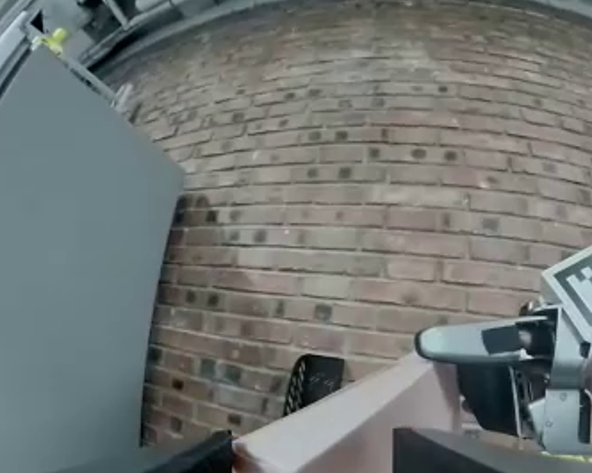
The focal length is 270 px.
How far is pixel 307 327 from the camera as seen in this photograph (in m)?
0.574

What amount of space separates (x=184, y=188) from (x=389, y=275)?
66.2 centimetres

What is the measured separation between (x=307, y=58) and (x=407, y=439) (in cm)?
107.5

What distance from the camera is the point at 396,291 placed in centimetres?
54.6

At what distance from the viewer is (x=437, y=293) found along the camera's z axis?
20.46 inches

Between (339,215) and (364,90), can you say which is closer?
(339,215)

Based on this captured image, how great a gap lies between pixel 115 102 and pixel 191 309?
998 millimetres

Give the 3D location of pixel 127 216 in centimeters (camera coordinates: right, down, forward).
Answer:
(-38.1, -5.8, 57.3)

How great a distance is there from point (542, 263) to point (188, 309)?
88.2 centimetres

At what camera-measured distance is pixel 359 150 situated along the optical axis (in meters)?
0.698

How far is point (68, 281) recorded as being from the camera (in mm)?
429

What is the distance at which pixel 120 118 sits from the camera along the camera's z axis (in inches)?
21.39

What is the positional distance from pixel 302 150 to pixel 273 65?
1.416 ft

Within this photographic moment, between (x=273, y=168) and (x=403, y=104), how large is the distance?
40.2cm

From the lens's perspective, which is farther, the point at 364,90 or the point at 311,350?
the point at 364,90

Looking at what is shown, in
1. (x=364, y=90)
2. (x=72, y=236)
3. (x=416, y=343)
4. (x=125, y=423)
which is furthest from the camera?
(x=364, y=90)

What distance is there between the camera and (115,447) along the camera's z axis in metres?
0.446

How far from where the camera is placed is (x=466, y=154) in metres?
0.613

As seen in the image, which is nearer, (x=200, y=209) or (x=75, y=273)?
(x=75, y=273)

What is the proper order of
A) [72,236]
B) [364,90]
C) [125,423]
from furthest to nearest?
[364,90]
[125,423]
[72,236]

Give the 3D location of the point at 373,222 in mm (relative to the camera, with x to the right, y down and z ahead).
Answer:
(178, -36, 618)

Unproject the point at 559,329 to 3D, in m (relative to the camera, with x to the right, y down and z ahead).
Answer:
(0.188, 0.055, 0.136)

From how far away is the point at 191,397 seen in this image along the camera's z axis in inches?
23.30
